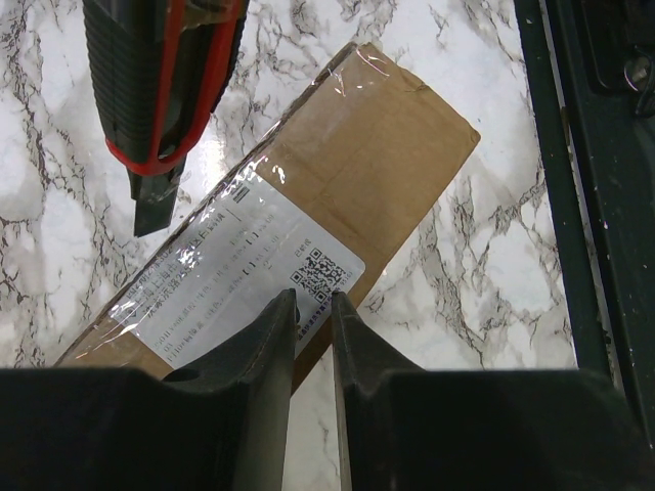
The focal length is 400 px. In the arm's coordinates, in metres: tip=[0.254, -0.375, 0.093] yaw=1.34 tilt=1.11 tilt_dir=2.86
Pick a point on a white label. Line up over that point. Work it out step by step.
White label: pixel (246, 277)
Where the gripper would land: (312, 301)
Error right in the picture ≈ -0.026 m
Error up in the picture ≈ 0.008 m
Picture right, in the arm's axes = (cos(yaw), sin(yaw)) = (cos(1.34), sin(1.34)) = (0.229, 0.973)
Picture up, in the arm's axes = (-sin(yaw), cos(yaw)) = (-0.973, 0.229)
Move = error right × picture right + error up × picture up = -0.026 × (0.229, 0.973) + 0.008 × (-0.973, 0.229) = (-0.014, -0.023) m
Target = tip + move = (0.254, -0.375) + (-0.014, -0.023) = (0.240, -0.398) m
Distance to move = √((-0.014)² + (-0.023)²) = 0.027 m
Lined up to begin with (within 0.02 m)? 0.027 ≥ 0.02, so no
